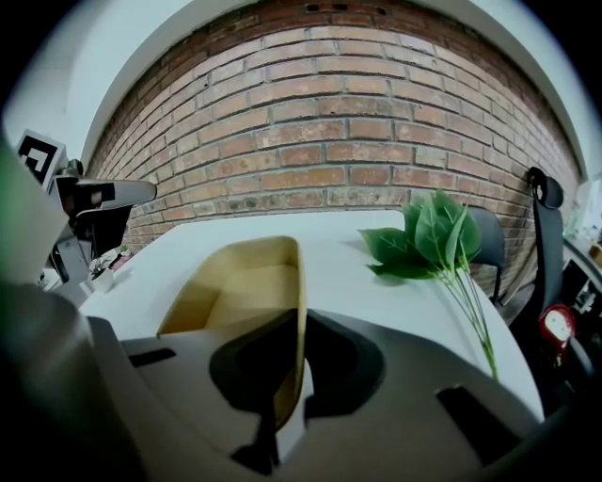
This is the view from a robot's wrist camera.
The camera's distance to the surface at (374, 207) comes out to 37cm.
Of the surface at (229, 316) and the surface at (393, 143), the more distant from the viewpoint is the surface at (393, 143).
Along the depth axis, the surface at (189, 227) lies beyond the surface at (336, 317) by 35cm.
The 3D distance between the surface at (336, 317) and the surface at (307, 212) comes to 35cm.
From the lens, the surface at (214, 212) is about 45cm away.
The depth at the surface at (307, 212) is 41cm.
